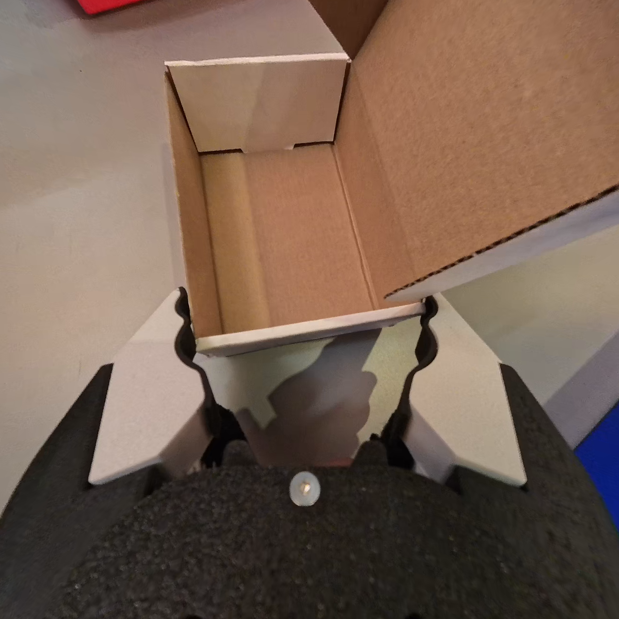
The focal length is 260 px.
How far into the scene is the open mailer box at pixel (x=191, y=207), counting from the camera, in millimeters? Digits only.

140

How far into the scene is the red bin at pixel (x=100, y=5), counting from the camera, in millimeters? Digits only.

202

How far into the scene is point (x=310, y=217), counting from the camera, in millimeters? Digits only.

181

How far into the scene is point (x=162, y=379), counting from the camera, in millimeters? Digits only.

77

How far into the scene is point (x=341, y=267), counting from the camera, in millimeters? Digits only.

175

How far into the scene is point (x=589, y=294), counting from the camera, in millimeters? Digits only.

196

